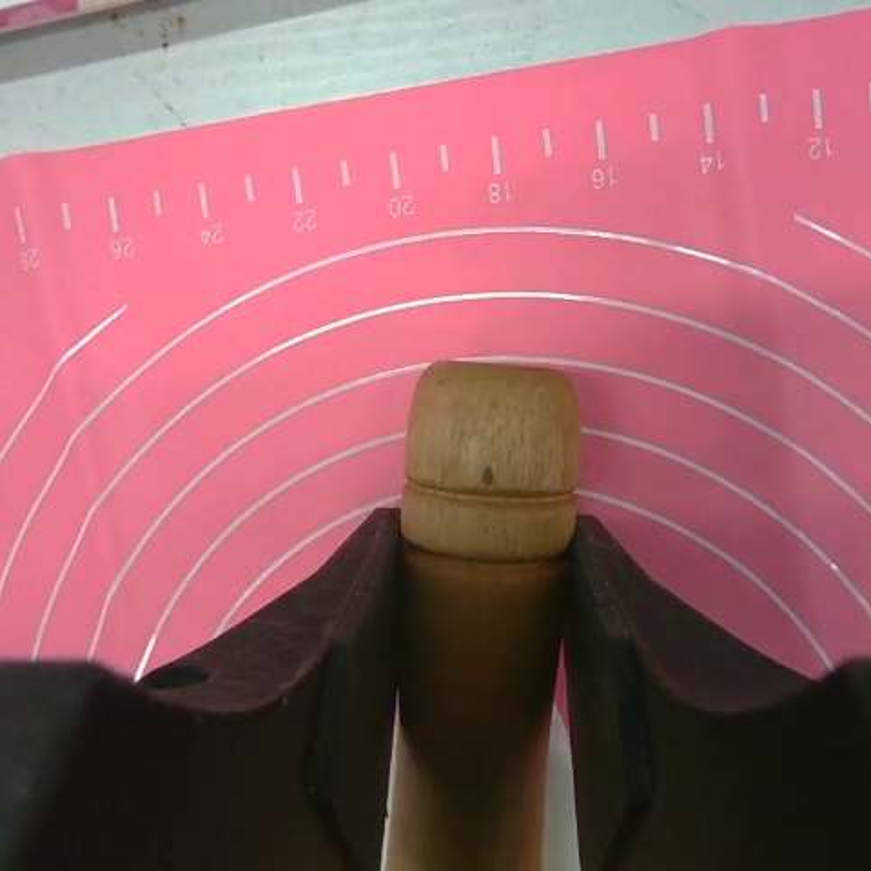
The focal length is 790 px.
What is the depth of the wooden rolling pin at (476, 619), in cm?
12.5
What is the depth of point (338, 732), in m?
0.081
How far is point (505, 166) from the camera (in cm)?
14.5
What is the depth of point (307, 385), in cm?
15.5
